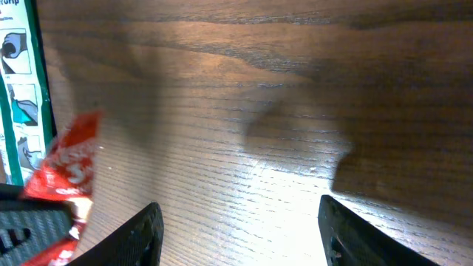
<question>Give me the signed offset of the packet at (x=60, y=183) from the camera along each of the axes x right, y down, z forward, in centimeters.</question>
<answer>(-7.7, 2.3, 10.6)</answer>
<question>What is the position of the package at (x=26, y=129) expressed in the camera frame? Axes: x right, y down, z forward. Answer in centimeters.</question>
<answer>(-19.6, -0.2, 22.4)</answer>
